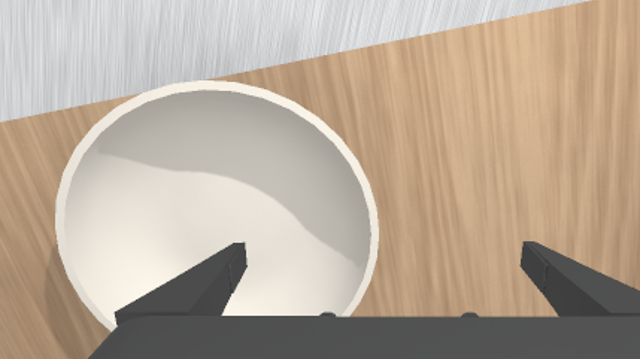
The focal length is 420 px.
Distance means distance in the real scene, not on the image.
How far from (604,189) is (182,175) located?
18.5 centimetres

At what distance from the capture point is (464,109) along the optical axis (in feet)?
0.57

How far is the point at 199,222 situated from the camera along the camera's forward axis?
17.8 centimetres

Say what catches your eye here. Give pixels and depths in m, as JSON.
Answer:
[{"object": "bowl", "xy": [212, 195], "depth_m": 0.175}]

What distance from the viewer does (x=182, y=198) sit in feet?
0.58

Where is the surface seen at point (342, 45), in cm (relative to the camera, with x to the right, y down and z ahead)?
(0.9, -5.2, 16.5)

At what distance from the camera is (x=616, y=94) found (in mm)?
172

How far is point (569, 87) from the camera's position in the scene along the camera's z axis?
0.561 feet

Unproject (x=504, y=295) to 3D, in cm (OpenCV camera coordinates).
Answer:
(9.0, 5.7, 19.7)

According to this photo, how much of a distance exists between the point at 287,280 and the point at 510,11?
0.14 metres

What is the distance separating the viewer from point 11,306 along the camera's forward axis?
19.1 centimetres

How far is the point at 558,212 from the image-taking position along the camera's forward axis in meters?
0.19

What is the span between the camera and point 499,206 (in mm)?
184
